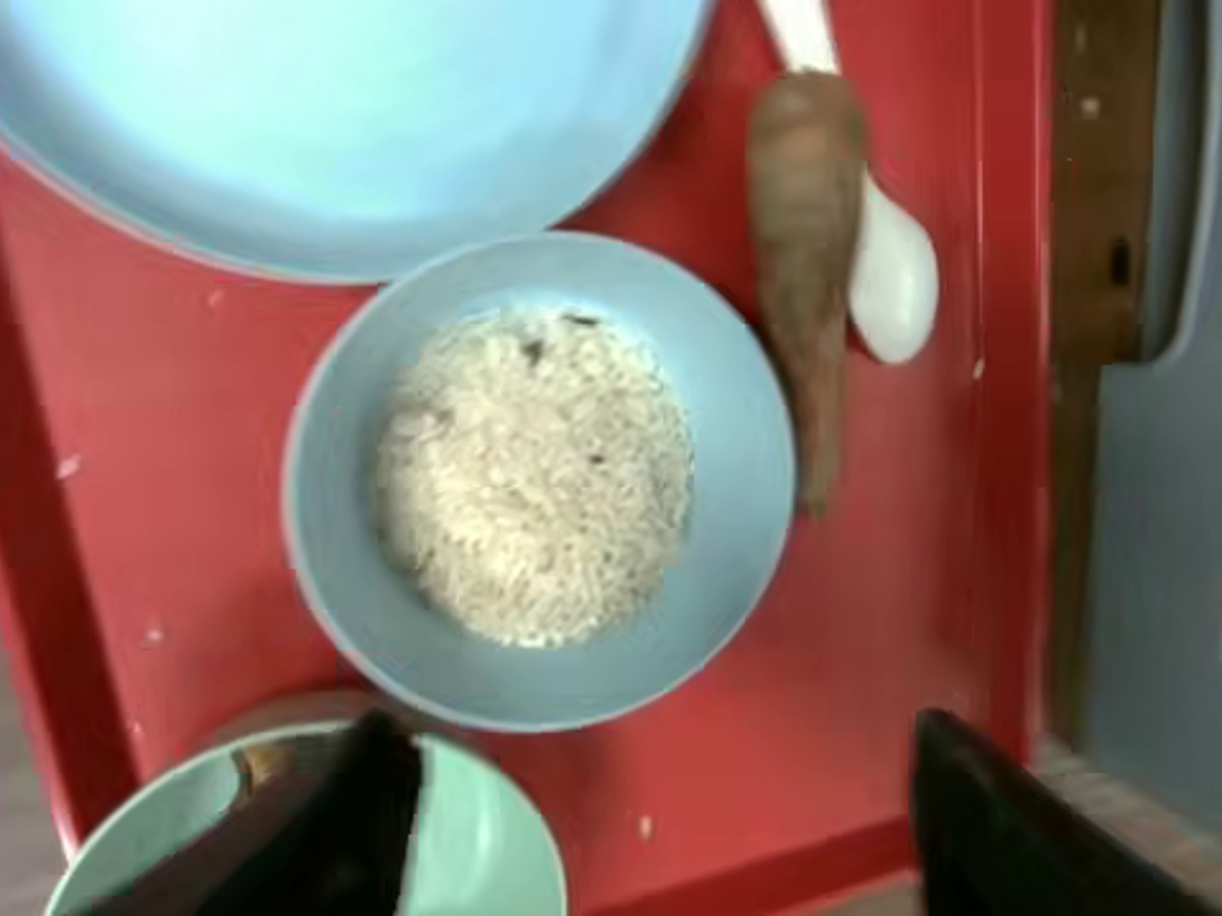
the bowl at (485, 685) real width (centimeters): 12.0
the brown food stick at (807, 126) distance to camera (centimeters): 21.0
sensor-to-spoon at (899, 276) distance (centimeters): 25.1
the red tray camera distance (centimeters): 20.3
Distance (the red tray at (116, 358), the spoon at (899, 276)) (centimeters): 21.4
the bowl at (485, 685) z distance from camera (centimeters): 20.9
